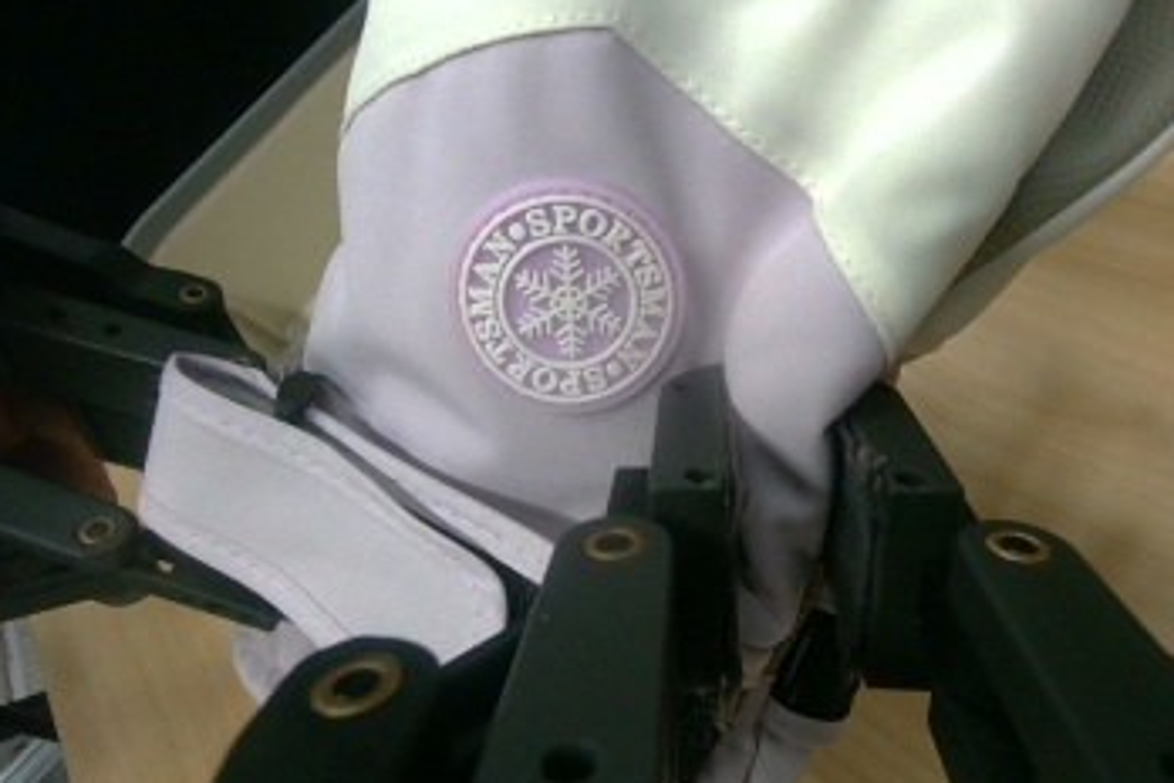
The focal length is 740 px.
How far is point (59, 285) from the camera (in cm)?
15.1
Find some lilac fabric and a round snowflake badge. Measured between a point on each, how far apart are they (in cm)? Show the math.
Lilac fabric: at (780, 484), depth ≈ 9.5 cm
Round snowflake badge: at (565, 298), depth ≈ 9.1 cm
Difference in the image plane ≈ 3.6 cm
Depth difference = 9.5 − 9.1 = 0.4 cm
Total distance = √(difference in the image plane² + depth difference²) = √(3.6² + 0.4²) = 3.6 cm
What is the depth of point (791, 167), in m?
0.085
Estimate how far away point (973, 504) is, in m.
0.227
